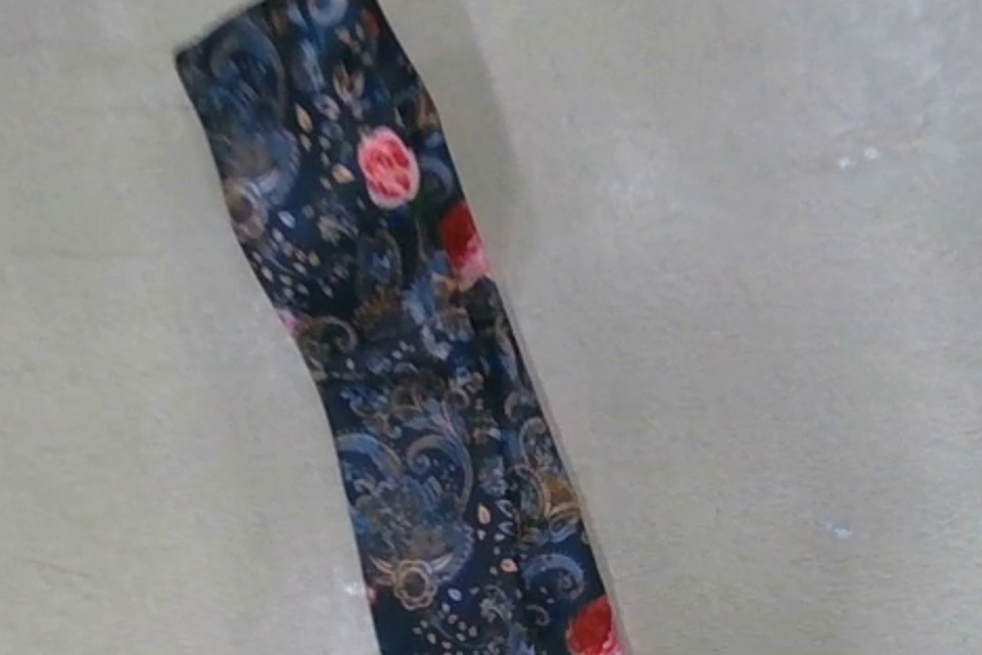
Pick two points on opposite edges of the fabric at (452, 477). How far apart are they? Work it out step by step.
Actual size: about 4.4 cm
Edges: (350, 512), (553, 444)
Size in pixels = sqrt((553 - 350)^2 + (512 - 444)^2) = 214 px
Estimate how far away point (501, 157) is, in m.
0.189
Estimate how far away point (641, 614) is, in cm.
18.8
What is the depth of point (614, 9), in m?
0.183
